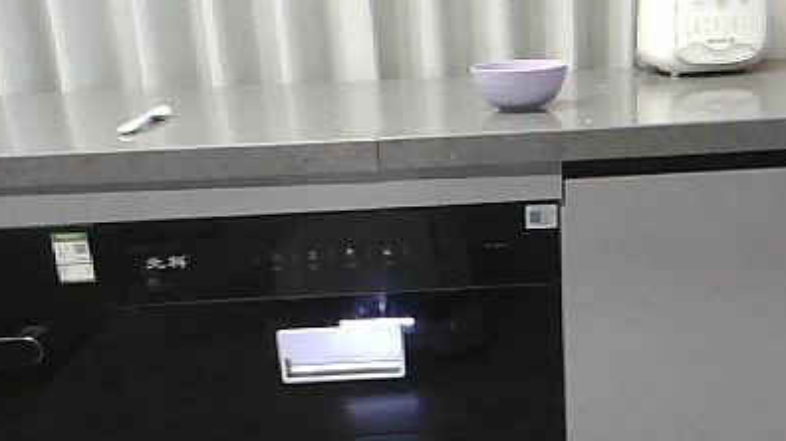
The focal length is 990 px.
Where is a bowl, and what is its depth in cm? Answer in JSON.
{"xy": [524, 82], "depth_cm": 129.4}
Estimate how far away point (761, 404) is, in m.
1.347
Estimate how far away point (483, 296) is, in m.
1.279
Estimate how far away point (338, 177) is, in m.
1.212
